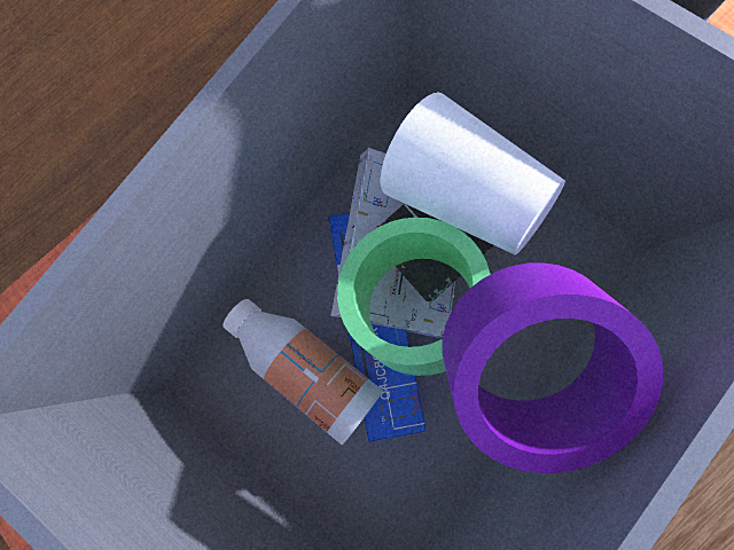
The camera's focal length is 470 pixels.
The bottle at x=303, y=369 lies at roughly 34.7 centimetres from the camera.
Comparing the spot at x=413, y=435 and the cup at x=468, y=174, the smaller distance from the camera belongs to the cup at x=468, y=174.
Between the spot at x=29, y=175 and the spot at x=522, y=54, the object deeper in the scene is the spot at x=29, y=175.
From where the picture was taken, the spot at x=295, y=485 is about 42.2 centimetres away.
